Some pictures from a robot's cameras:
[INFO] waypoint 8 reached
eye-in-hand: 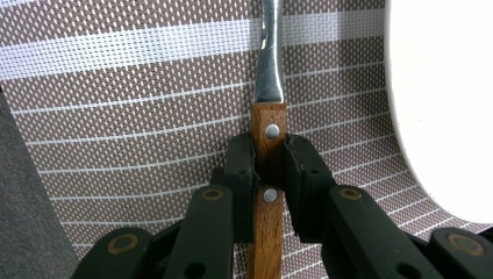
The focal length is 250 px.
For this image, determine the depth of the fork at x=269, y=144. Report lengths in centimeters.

about 9 cm

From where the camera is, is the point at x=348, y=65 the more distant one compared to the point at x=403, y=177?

no

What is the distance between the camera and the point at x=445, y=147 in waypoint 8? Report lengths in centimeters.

about 11 cm

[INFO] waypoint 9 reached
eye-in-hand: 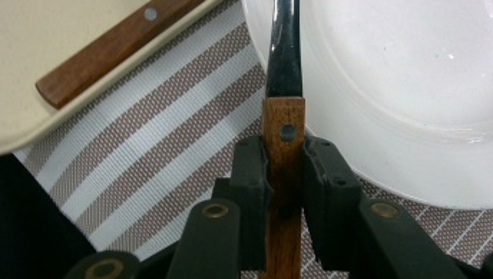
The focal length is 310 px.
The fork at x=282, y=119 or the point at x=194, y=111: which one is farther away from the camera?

the point at x=194, y=111

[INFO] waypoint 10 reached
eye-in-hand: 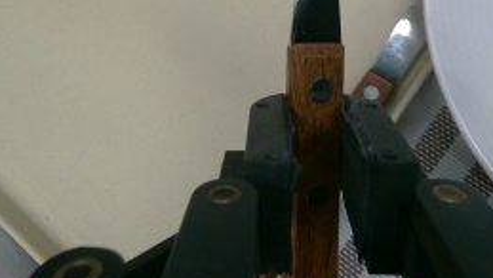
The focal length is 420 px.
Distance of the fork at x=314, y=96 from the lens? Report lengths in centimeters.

about 9 cm

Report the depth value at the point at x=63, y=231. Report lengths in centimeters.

about 20 cm

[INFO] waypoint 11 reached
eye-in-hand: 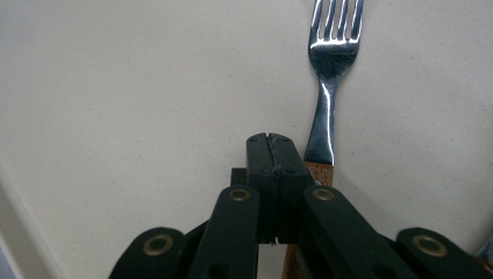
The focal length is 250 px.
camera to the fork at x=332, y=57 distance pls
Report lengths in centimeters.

about 12 cm

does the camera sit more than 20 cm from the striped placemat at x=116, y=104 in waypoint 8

no

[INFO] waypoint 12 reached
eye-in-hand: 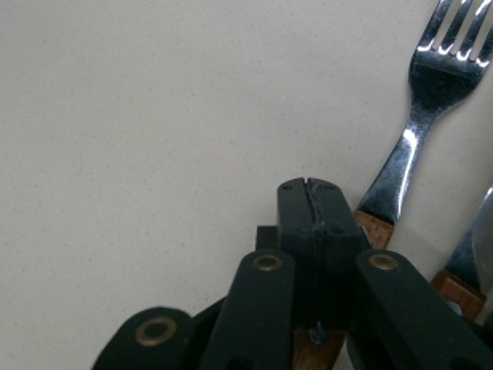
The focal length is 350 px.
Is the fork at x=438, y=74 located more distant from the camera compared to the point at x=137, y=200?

no

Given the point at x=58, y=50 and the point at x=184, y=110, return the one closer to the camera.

the point at x=184, y=110

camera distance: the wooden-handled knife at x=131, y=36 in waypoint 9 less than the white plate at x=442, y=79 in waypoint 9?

yes

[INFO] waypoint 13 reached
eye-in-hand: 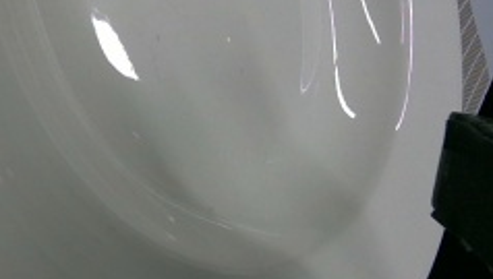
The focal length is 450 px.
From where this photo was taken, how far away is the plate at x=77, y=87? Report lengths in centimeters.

about 9 cm

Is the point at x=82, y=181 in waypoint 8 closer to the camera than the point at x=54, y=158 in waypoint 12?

yes

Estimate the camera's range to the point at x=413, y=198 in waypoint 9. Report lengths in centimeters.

about 13 cm

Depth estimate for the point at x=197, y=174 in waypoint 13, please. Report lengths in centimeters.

about 12 cm

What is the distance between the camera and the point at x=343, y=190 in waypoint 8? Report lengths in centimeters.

about 7 cm

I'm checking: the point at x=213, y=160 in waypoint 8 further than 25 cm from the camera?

no

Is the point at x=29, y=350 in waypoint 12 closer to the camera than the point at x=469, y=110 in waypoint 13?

yes

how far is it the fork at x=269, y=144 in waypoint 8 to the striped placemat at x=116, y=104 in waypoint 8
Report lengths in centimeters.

about 5 cm

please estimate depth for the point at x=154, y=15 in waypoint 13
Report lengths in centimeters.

about 11 cm

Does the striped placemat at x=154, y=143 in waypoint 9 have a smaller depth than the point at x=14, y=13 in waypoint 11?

yes

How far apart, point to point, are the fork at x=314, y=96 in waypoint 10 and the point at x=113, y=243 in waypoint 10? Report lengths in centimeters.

about 13 cm

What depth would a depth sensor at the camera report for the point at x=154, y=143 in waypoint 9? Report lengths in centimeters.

about 15 cm

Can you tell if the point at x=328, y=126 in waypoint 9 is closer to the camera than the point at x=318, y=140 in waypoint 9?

no

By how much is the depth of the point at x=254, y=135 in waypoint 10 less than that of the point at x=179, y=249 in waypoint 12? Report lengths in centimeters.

4 cm

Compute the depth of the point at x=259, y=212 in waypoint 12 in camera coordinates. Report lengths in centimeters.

about 12 cm

